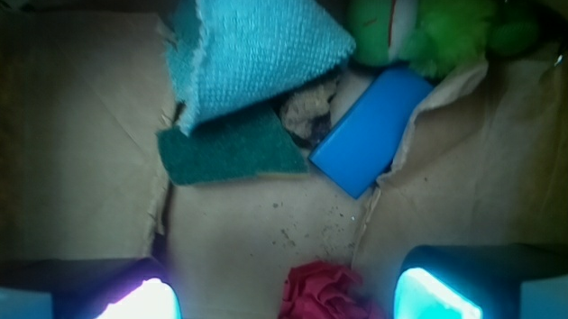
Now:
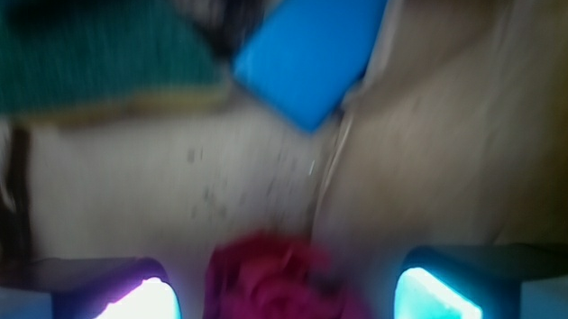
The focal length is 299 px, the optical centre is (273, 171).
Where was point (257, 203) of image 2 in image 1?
[315, 237]
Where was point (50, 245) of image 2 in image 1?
[177, 257]
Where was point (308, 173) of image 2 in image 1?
[351, 220]
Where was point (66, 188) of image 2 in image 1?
[192, 220]
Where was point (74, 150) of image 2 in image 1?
[200, 196]
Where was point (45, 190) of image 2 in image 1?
[178, 220]
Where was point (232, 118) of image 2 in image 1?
[302, 181]
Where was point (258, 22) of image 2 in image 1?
[327, 132]
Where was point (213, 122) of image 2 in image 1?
[290, 183]
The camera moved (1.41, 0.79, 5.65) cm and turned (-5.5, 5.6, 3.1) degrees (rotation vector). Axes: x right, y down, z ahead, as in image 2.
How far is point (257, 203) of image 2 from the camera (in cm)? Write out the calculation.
In image 1: (315, 237)
Lens distortion: small
Without the rotation = (315, 237) rotated by (5.5, -5.6, -3.1) degrees = (288, 205)
Disparity in x = 288 - 257 = 31 px
Pixels from centre = 288 - 273 = 15 px
Depth = (focal length · move right - pixels from centre · move ahead) / disparity = (299 · 1.41 - 15 · 5.65) / 31 = (421.59 - 84.75) / 31 = 336.84 / 31 = 10.9 cm
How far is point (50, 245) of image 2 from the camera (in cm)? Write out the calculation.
In image 1: (177, 257)
Lens distortion: too large to triangulate
Depth by eye ≈ 10.0 cm
